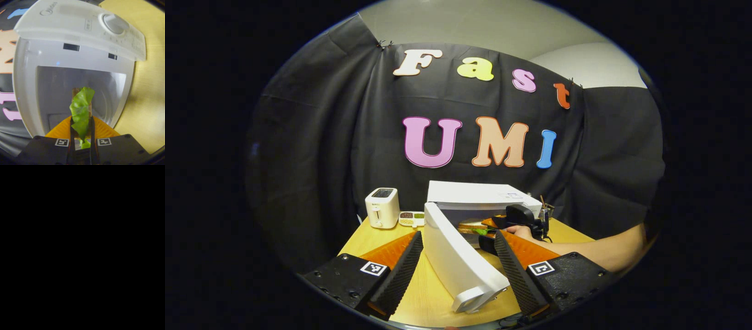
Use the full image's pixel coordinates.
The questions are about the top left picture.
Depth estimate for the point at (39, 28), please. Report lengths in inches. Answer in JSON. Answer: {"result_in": 2.1}
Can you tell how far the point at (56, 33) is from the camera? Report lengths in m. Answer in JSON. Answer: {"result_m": 0.069}
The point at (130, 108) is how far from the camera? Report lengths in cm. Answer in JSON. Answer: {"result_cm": 19.1}
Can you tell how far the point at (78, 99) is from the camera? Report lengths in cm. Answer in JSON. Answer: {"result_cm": 13.2}
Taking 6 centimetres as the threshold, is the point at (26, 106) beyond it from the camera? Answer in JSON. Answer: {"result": true}
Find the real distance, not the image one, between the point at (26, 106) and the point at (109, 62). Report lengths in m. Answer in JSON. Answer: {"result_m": 0.161}
